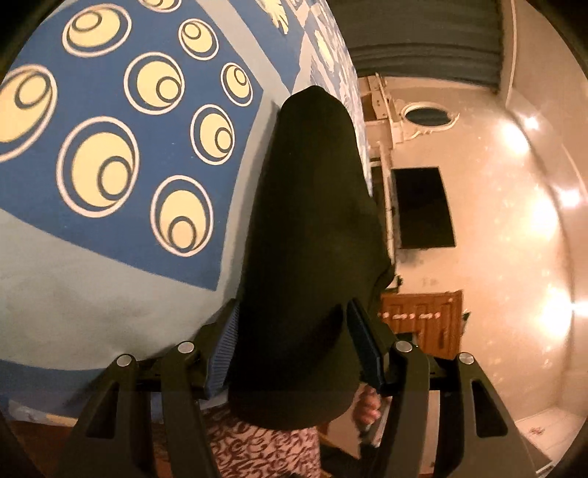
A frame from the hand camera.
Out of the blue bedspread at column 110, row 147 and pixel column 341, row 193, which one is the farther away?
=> pixel column 341, row 193
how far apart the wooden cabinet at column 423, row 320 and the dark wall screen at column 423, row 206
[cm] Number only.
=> 102.0
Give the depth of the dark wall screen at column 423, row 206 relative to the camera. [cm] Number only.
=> 177.8
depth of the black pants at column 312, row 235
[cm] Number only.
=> 12.3
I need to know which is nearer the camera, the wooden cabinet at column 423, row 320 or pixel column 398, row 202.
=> wooden cabinet at column 423, row 320
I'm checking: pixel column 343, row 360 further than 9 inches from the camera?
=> Nope.
